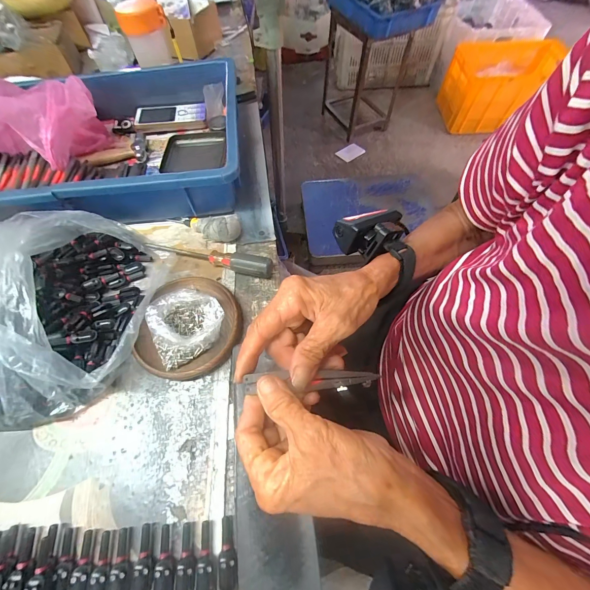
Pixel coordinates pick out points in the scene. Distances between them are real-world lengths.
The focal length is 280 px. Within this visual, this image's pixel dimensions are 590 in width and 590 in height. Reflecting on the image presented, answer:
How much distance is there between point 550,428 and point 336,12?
5.607 feet

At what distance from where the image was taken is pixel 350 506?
149 mm

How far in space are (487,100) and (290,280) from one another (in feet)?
5.63

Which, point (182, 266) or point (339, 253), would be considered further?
point (339, 253)

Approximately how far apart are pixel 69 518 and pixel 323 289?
0.29 metres

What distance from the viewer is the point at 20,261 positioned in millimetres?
252

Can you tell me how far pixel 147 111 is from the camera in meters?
0.49

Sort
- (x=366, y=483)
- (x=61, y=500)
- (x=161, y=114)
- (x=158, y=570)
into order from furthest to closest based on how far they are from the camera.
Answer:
(x=161, y=114) → (x=61, y=500) → (x=158, y=570) → (x=366, y=483)

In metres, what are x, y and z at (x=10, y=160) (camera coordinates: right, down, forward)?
(-0.401, -0.190, 0.377)

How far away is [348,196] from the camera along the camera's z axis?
3.807 ft

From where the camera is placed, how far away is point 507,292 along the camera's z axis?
0.707 feet

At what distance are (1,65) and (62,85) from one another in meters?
0.38

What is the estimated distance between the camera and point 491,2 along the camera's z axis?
1665 mm

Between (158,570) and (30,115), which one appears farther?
(30,115)

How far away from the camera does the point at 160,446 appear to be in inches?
10.14

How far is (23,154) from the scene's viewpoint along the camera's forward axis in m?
0.38

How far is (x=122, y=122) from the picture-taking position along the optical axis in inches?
18.81

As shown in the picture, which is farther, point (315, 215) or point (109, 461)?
point (315, 215)

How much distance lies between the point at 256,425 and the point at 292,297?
3.66 inches

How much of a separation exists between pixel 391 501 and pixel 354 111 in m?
1.69

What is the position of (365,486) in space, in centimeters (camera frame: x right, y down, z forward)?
(3.6, 9.9, 14.9)

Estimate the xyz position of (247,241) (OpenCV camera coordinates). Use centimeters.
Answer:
(-6.5, -7.1, 37.1)

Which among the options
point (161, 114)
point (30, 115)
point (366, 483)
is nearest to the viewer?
point (366, 483)
